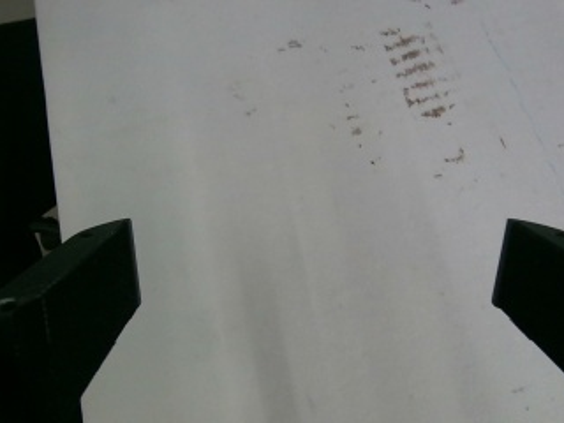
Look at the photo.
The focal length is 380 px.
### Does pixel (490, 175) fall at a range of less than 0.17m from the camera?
no

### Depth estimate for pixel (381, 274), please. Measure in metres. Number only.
0.219

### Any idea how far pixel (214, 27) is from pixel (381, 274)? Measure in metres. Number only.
0.195

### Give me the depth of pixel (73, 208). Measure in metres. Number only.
0.222

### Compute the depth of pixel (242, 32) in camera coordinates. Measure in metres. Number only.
0.258

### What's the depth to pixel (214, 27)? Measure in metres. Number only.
0.259

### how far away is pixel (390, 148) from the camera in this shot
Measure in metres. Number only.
0.240

